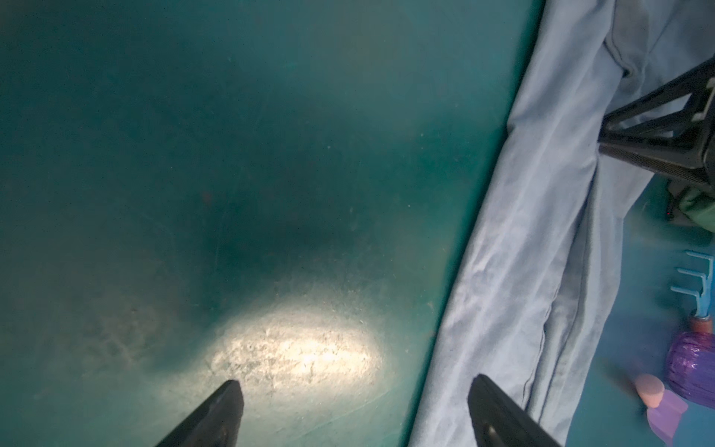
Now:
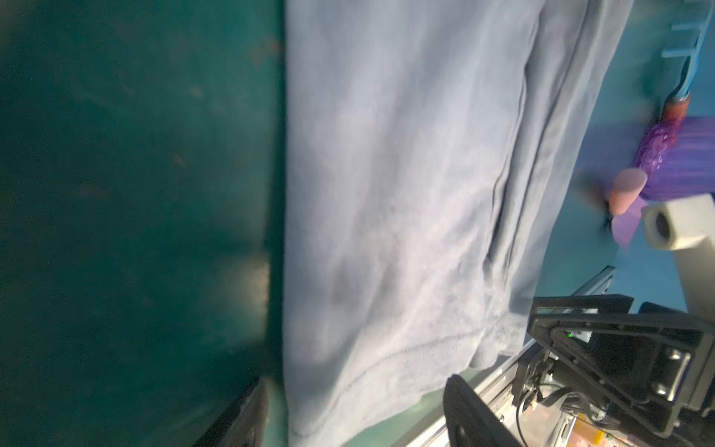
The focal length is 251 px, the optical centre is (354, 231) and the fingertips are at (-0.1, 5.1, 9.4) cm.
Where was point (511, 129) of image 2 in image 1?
[533, 357]
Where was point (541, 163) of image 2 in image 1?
[557, 377]
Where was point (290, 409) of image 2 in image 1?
out of view
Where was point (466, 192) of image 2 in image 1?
[506, 386]
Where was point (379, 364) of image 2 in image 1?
out of view
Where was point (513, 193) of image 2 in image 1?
[537, 392]
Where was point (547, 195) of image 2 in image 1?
[566, 392]
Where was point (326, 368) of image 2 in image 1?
out of view
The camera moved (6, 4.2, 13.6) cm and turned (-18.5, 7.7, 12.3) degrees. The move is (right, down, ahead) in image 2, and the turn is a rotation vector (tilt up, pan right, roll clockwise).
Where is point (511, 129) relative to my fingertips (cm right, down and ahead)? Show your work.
Same point in image 1: (533, 357)
Lens distortion: small, but non-square pixels can throw off triangulation
Depth ≈ 12.5 cm
Right of the camera ≈ 7.9 cm
Down from the camera ≈ -4.8 cm
Offset = (right, down, depth) - fingertips = (7.9, -4.8, 12.5) - (-0.1, 5.1, 9.4) = (8.0, -9.9, 3.1) cm
Between the fingers? no
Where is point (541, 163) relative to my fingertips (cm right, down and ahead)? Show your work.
Same point in image 1: (557, 377)
Lens distortion: small, but non-square pixels can throw off triangulation
Depth ≈ 15.2 cm
Right of the camera ≈ 11.4 cm
Down from the camera ≈ -3.9 cm
Offset = (right, down, depth) - fingertips = (11.4, -3.9, 15.2) - (-0.1, 5.1, 9.4) = (11.5, -9.0, 5.8) cm
Between the fingers? no
